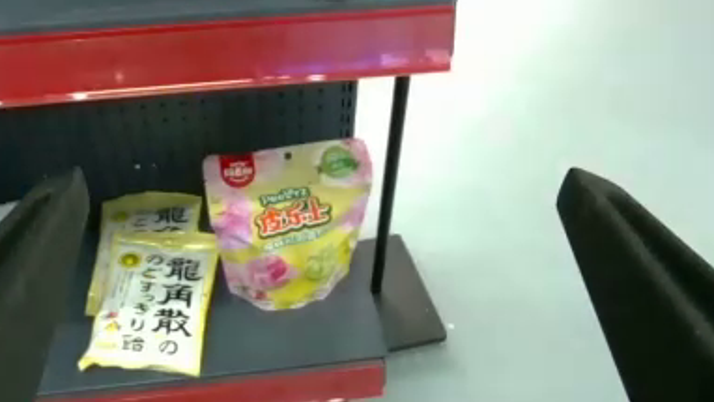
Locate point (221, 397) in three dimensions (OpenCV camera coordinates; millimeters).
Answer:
(-149, 217, 658)

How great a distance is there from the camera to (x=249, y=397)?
665 millimetres

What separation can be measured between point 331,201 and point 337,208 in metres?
0.012

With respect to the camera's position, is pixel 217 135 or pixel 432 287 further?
pixel 432 287

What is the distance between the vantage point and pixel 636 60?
7.184 feet

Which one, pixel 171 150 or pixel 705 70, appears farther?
pixel 705 70

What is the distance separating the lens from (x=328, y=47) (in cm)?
37.8

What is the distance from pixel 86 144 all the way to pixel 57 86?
1.478ft

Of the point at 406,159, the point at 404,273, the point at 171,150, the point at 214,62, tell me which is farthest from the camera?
the point at 406,159

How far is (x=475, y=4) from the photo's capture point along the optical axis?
231.1 centimetres

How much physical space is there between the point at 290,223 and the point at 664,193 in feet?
4.664

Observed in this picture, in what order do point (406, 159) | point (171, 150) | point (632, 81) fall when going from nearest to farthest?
point (171, 150) → point (406, 159) → point (632, 81)

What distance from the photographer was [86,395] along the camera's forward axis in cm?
62.5

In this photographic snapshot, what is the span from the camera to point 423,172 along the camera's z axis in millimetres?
1714

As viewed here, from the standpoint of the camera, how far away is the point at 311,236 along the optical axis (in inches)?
26.37

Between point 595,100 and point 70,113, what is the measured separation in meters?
1.689

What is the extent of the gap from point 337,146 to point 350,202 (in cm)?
6.5

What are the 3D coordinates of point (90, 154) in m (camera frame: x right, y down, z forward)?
(-0.349, -0.060, 0.772)

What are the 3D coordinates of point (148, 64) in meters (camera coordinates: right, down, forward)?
(-0.124, -0.081, 0.355)

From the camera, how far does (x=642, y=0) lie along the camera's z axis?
245.1cm

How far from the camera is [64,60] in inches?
13.52

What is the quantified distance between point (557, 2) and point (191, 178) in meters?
1.937

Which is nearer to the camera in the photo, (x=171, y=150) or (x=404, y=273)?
(x=171, y=150)
